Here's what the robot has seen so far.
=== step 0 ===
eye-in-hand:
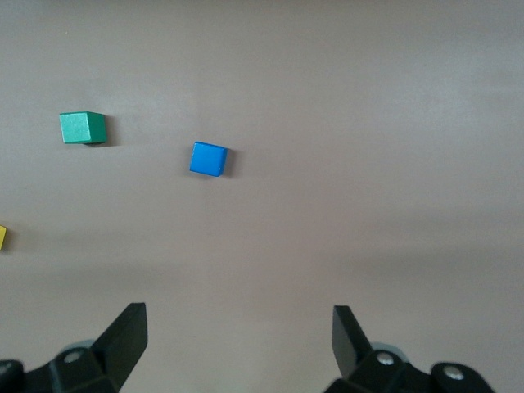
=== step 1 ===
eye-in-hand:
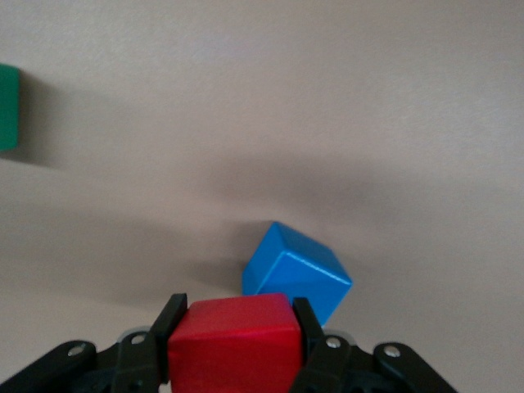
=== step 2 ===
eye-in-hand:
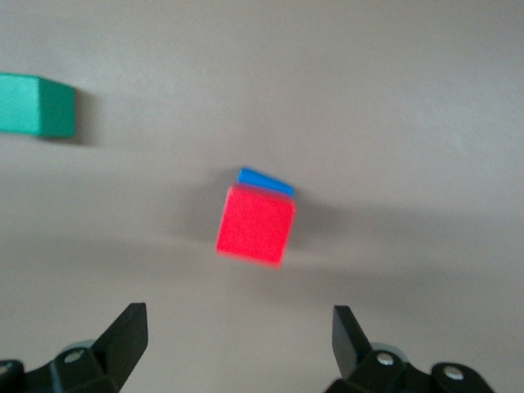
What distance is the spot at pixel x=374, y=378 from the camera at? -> 3.8 inches
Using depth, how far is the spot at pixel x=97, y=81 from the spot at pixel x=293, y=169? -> 8.4 inches
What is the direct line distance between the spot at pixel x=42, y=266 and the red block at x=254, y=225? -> 10.4 inches
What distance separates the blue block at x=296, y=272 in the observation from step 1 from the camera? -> 7.2 inches
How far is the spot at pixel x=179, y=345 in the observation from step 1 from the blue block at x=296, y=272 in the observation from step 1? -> 3.3 inches
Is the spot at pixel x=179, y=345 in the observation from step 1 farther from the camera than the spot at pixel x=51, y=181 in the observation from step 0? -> no
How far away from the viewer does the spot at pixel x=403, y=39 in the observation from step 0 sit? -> 20.5 inches
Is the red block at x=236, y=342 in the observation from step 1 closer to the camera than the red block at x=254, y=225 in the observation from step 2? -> yes
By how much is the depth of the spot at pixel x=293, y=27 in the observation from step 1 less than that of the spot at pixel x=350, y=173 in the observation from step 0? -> 14.3 inches
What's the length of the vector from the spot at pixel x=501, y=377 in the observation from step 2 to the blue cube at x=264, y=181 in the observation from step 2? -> 13.7 inches
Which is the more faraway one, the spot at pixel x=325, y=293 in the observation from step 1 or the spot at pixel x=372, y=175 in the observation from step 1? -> the spot at pixel x=372, y=175 in the observation from step 1
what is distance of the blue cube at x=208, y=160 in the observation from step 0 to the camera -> 20.4 inches
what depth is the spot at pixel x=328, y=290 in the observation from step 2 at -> 13.3 inches
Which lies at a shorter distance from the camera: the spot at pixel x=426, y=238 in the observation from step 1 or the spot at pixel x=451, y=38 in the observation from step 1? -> the spot at pixel x=451, y=38 in the observation from step 1
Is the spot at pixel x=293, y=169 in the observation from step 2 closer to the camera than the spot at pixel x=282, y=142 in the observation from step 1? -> no
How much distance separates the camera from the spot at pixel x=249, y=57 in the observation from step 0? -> 21.2 inches
